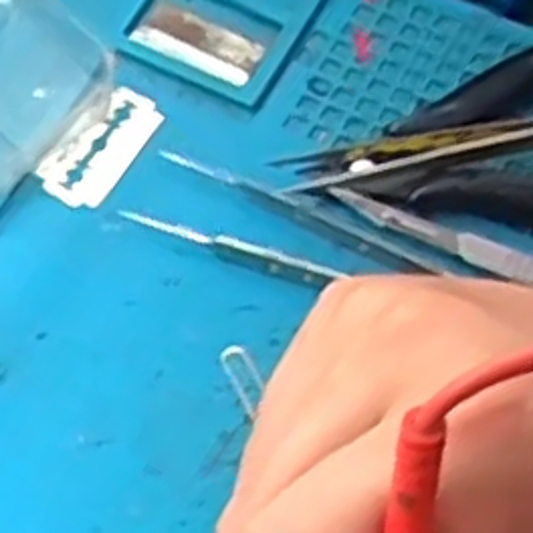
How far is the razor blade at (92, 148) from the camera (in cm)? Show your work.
Opposite edges: (153, 100), (55, 199)
True size: about 4.1 cm
Size in the image = sqrt((153 - 55)^2 + (199 - 100)^2) = 139 px
Focal length: about 1250 px
Depth = focal length * true size / size in the image = 1250 * 4.1 / 139 = 36.9 cm
